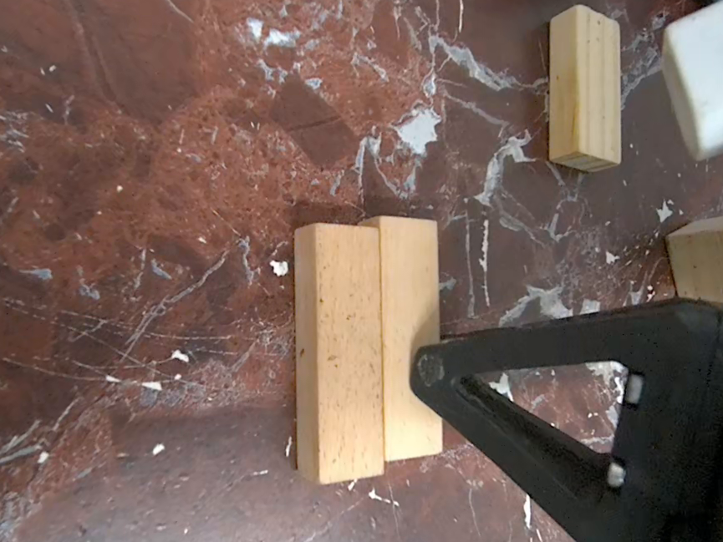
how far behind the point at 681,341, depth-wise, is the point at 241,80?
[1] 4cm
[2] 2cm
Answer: 1
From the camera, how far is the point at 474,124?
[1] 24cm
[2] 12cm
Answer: 1
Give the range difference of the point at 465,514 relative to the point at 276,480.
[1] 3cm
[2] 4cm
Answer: 2
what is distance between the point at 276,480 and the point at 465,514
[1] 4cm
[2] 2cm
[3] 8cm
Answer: 3
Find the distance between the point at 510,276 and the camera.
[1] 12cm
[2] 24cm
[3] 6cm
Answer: 2
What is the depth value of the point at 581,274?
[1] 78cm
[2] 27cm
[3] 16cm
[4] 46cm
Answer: 2
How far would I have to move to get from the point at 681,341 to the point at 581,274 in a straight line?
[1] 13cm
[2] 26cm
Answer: 1
